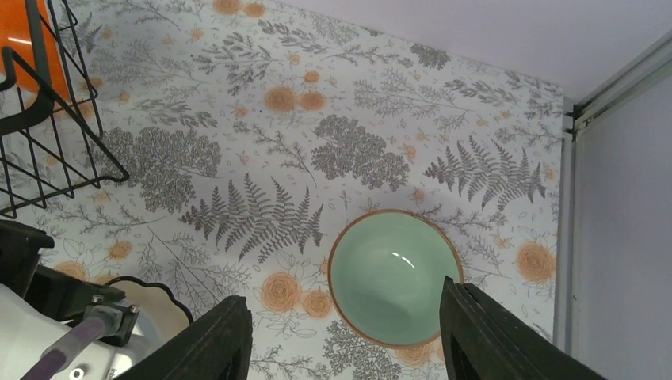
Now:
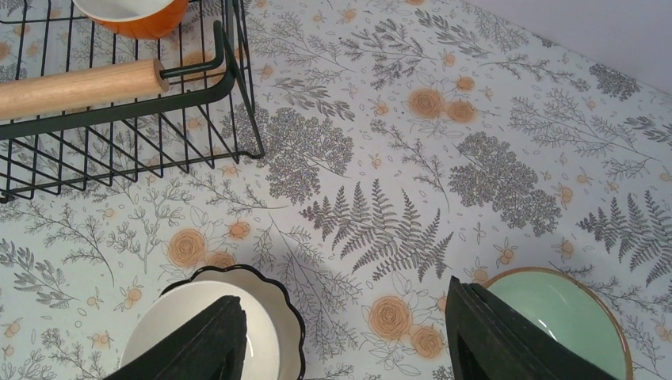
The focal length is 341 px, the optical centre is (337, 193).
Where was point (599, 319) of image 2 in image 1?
[435, 238]
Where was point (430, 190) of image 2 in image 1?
[297, 172]
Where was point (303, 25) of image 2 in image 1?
[153, 49]
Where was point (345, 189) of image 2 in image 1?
[219, 189]
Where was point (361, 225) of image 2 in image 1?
[239, 217]
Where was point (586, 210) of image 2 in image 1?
[428, 161]
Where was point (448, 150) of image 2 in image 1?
[307, 135]
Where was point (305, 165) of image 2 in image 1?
[177, 176]
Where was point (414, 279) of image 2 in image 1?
[295, 252]
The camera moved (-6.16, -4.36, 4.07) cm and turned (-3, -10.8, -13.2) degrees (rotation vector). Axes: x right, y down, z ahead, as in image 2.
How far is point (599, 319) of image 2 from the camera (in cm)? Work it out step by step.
Same point in image 1: (435, 238)
Lens distortion: small
Corrected for the turn = (435, 238) rotated by (3, 10.8, 13.2) degrees = (496, 253)
Parallax in x = 496 - 599 = -103 px
Pixels from centre = 496 - 337 = 159 px
Depth = (focal length × move right - pixels from centre × move ahead) / parallax = (341 × (-6.16) - 159 × 4.07) / (-103) = (-2100.56 - 647.13) / (-103) = -2747.69 / (-103) = 26.7 cm
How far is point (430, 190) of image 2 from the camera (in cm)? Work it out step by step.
Same point in image 1: (297, 172)
Lens distortion: small
Corrected for the turn = (297, 172) rotated by (3, 10.8, 13.2) degrees = (369, 153)
Parallax in x = 369 - 430 = -61 px
Pixels from centre = 369 - 337 = 32 px
Depth = (focal length × move right - pixels from centre × move ahead) / parallax = (341 × (-6.16) - 32 × 4.07) / (-61) = (-2100.56 - 130.24) / (-61) = -2230.8 / (-61) = 36.6 cm
